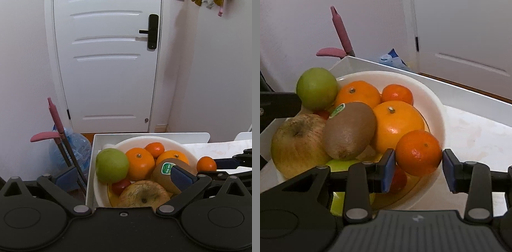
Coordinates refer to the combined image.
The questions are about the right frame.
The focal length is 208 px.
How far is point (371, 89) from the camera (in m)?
0.239
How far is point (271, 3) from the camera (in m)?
0.499
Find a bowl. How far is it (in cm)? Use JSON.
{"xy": [436, 106], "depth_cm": 23.0}
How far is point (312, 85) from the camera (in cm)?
21.1
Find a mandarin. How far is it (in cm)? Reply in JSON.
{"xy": [418, 152], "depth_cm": 13.3}
